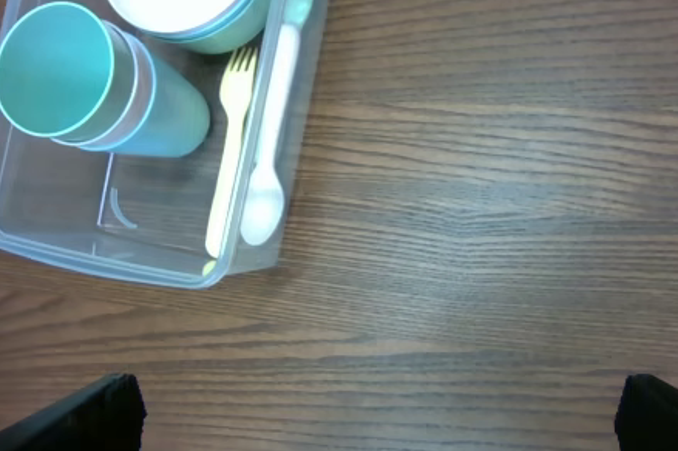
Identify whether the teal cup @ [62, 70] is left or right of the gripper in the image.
Left
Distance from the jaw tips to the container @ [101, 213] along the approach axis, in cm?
28.9 cm
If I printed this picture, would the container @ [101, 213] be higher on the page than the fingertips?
Yes
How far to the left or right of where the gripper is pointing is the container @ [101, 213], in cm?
Left: 21.7 cm
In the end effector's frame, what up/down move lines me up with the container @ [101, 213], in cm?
Down: 8.9 cm
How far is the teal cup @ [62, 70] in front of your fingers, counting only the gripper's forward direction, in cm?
24.4 cm
